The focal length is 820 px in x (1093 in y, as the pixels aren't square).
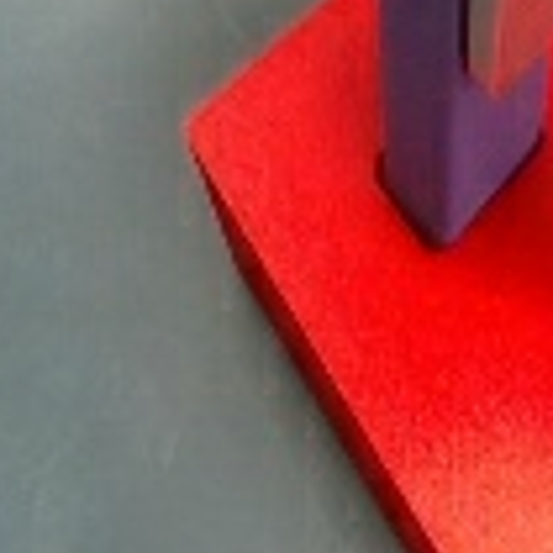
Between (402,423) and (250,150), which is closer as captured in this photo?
(402,423)

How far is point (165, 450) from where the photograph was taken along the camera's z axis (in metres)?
0.23

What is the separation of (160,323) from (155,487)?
0.03 meters

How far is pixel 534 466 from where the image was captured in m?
0.16

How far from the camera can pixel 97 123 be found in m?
0.27

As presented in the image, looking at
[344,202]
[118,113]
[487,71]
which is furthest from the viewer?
[118,113]

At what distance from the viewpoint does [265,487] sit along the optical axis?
0.22 m

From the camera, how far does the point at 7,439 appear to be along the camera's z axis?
0.24 metres

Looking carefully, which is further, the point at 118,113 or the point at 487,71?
the point at 118,113

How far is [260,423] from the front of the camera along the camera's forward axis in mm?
223

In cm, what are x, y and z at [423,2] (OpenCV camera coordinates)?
(2.7, -3.8, 14.6)

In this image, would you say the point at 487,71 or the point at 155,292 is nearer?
the point at 487,71

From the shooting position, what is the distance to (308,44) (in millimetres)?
210

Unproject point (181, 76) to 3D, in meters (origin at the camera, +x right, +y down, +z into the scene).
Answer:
(-0.030, -0.048, 0.268)

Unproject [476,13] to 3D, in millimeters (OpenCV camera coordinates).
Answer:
(35, -35, 139)

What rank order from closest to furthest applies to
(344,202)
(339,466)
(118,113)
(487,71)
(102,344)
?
1. (487,71)
2. (344,202)
3. (339,466)
4. (102,344)
5. (118,113)

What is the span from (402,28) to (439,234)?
0.125ft

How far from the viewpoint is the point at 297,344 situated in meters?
0.20

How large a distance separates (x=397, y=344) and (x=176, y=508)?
0.08m

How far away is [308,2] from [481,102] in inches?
4.68

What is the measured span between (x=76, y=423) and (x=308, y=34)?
0.326ft

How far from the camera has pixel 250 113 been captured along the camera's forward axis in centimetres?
20.9
